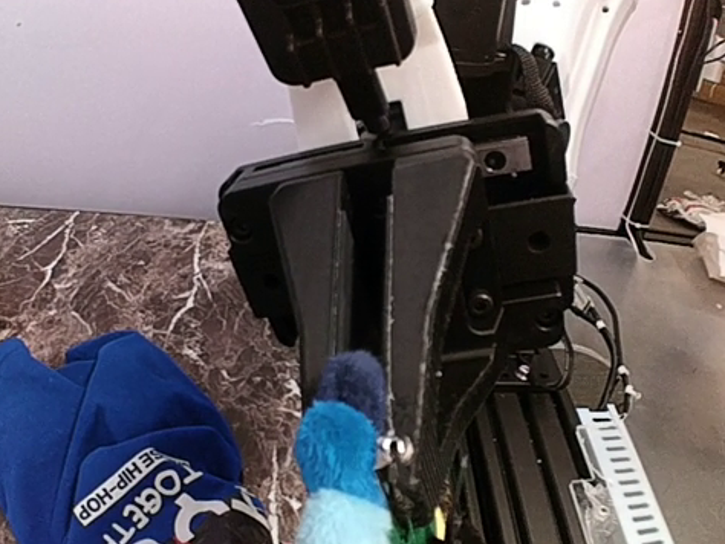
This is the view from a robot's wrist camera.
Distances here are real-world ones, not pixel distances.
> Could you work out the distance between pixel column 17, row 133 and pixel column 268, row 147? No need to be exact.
36 cm or so.
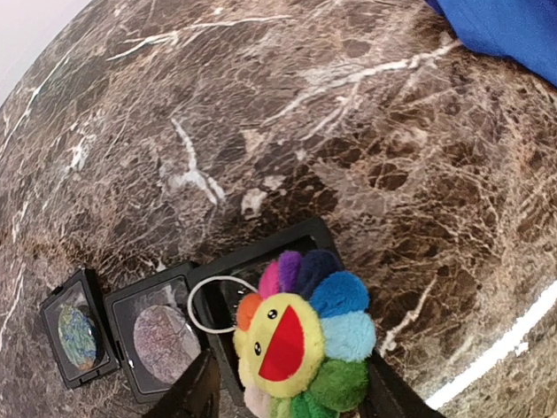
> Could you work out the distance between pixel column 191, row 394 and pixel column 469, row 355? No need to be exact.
12 cm or so.
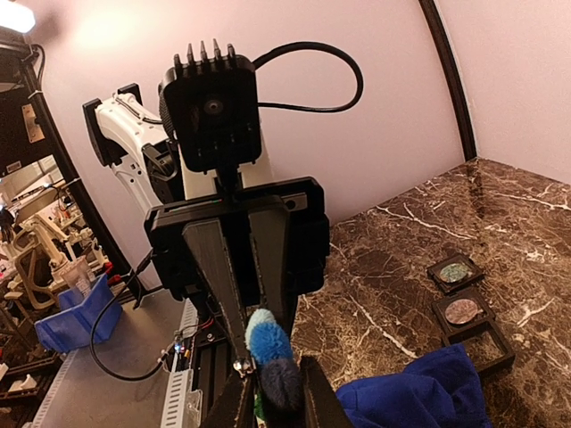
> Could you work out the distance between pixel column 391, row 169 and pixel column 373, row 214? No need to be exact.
13 cm or so.
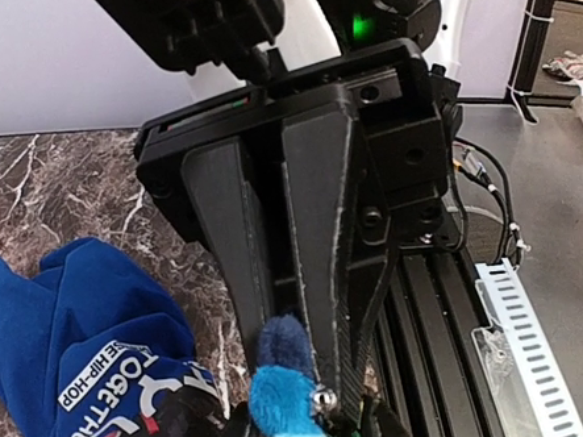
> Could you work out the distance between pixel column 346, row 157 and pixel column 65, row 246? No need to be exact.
35 cm or so.
